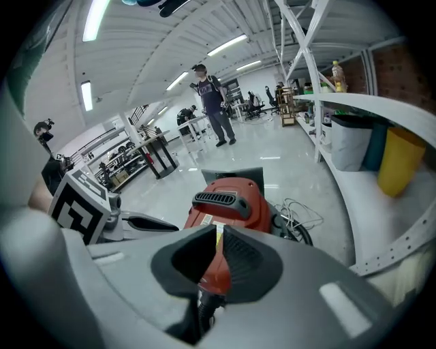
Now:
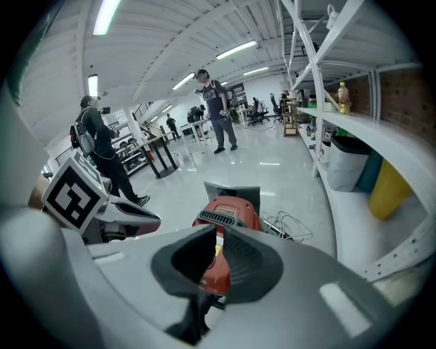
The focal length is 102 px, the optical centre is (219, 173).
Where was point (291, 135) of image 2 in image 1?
[290, 124]
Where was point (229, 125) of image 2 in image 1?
[226, 120]
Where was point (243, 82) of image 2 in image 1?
[237, 78]
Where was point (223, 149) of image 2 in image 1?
[223, 142]
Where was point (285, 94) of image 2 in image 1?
[280, 85]
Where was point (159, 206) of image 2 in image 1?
[161, 206]
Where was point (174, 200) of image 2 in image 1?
[175, 198]
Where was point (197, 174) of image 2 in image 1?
[198, 171]
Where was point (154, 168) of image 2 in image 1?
[154, 170]
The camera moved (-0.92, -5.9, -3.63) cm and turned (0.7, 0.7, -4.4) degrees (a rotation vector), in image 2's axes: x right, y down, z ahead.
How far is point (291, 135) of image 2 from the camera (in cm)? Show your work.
In image 1: (290, 124)
Lens distortion: too large to triangulate
Depth by eye ≈ 190.1 cm
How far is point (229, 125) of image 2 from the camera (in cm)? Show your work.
In image 1: (226, 120)
Lens distortion: small
Without the rotation = (226, 120) rotated by (-0.7, -0.7, 4.4) degrees = (229, 122)
Shift in y = 122 − 125 = -3 px, too small to triangulate
Depth by eye ≈ 185.4 cm
